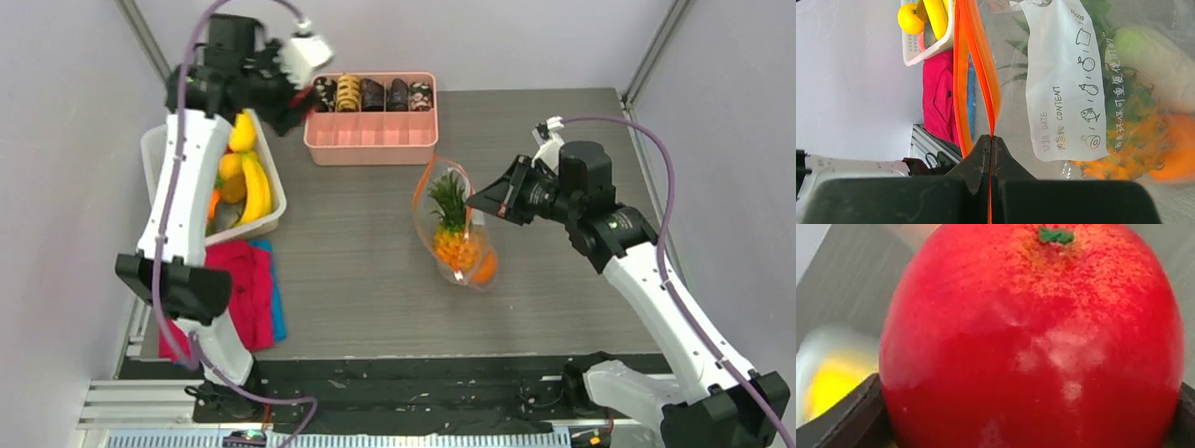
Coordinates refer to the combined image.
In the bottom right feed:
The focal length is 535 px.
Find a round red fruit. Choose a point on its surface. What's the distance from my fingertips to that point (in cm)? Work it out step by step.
Where the fingertips would meet: pixel (1032, 388), depth: about 14.9 cm
Round red fruit: pixel (1030, 334), depth: about 10.4 cm
Ahead = object depth - fingertip depth = 10.4 - 14.9 = -4.5 cm
Right of the fingertips: about 0.1 cm
Down from the fingertips: about -1.6 cm
Distance = sqrt(ahead^2 + right^2 + down^2) = sqrt((-4.5)^2 + 0.1^2 + (-1.6)^2) = 4.8 cm
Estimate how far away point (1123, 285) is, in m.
0.115
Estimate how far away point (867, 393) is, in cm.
12.7
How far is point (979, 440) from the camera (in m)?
0.108
